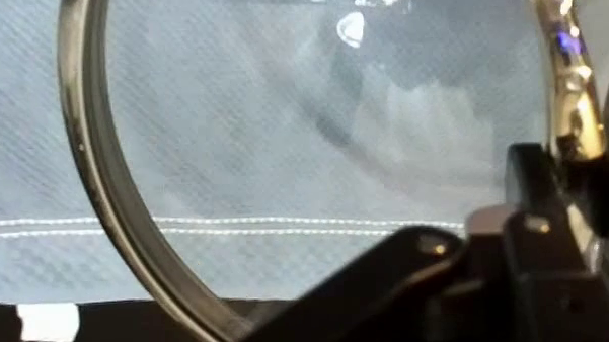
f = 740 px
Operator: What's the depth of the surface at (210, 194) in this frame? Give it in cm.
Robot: 47.8cm
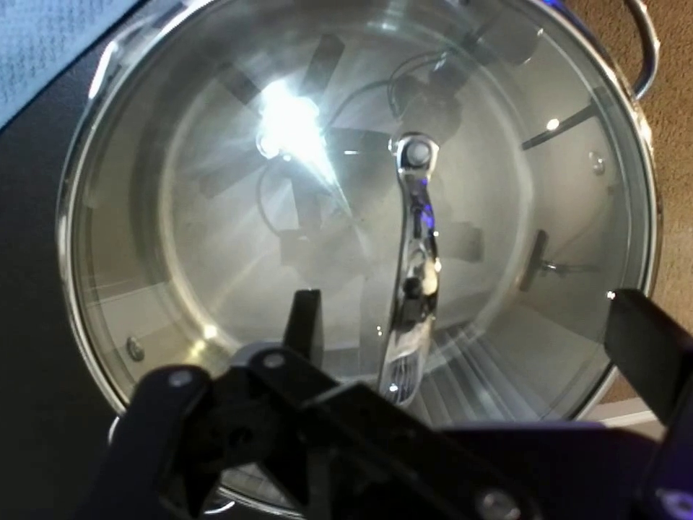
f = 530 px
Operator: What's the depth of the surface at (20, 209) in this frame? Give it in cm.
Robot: 30.9cm
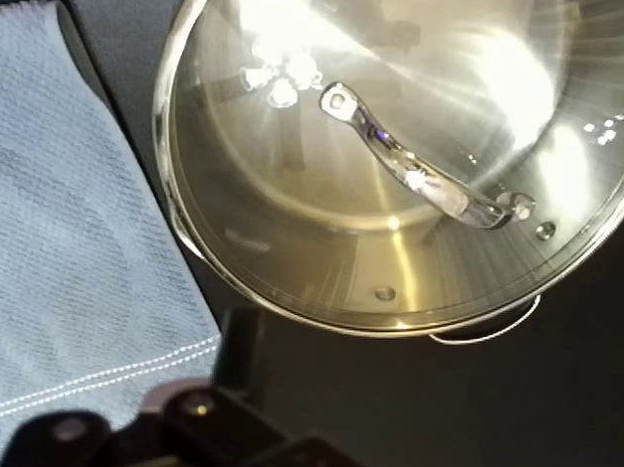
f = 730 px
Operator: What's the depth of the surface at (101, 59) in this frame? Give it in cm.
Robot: 42.6cm
